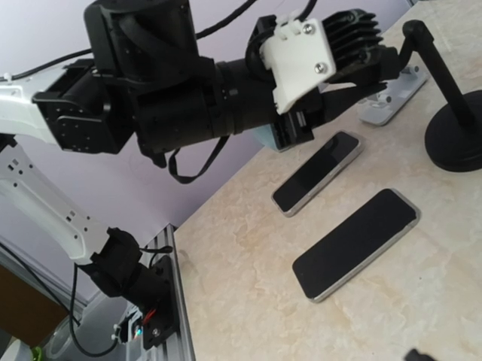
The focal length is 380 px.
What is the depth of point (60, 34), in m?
0.626
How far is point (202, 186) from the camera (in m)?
0.812
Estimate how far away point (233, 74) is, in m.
0.281
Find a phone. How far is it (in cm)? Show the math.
Position in the image: (354, 244)
Opposite edges: (301, 287), (408, 200)
Apparent size = sqrt((408 - 301)^2 + (287 - 200)^2) = 138 px
Real size: about 14.8 cm
Distance = focal length * real size / apparent size = 380 * 14.8 / 138 = 40.8 cm
